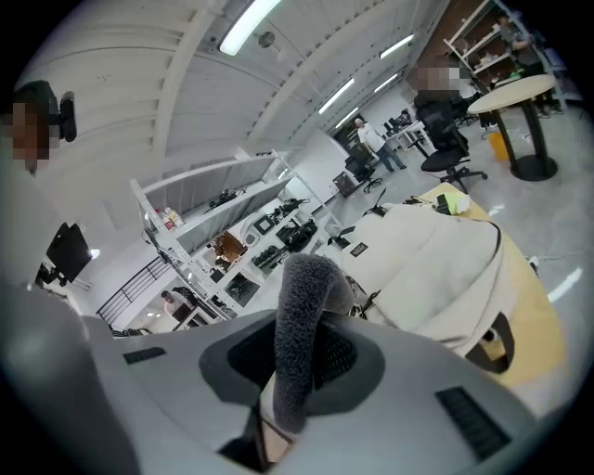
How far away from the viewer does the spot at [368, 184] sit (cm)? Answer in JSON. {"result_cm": 372}
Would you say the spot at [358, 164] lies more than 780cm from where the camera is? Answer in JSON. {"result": false}
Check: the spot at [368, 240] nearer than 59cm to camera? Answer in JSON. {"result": true}
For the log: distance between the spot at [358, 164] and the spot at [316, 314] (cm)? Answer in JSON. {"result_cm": 466}
